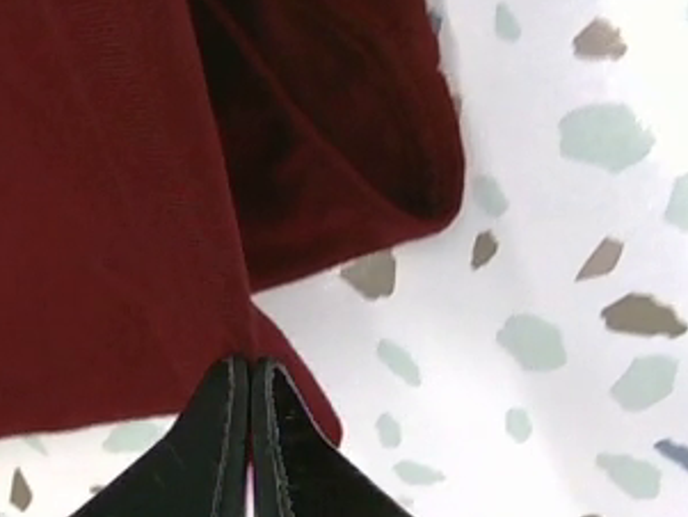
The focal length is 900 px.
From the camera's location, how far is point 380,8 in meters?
0.200

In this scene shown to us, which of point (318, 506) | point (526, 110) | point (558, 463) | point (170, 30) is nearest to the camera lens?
point (318, 506)

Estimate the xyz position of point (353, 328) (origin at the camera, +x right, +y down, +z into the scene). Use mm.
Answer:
(2, 19, 245)

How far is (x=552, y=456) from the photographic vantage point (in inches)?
10.12

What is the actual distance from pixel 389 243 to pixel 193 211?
0.050 m

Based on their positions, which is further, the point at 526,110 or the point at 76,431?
the point at 76,431

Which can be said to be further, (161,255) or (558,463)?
(558,463)

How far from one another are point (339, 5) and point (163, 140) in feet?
0.164

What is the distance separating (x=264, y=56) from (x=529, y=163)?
0.067m

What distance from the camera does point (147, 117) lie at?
20.5 cm

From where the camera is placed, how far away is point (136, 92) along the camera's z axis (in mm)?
203

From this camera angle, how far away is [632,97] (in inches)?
8.16

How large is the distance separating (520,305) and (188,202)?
0.291 feet

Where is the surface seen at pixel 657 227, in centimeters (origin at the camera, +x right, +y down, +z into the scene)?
(7.4, -0.7, 22.2)

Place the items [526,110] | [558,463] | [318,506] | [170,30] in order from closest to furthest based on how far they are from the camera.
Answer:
[318,506]
[170,30]
[526,110]
[558,463]

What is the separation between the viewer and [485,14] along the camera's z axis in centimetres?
20.2

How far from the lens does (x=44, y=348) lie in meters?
0.254

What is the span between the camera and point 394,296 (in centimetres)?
23.8

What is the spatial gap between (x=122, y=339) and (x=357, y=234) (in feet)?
0.250

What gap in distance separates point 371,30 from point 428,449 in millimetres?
122

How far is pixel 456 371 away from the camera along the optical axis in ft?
0.812

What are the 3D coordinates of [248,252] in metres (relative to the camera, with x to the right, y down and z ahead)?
(-0.025, -0.001, 0.231)

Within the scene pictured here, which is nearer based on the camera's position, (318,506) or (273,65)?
(318,506)
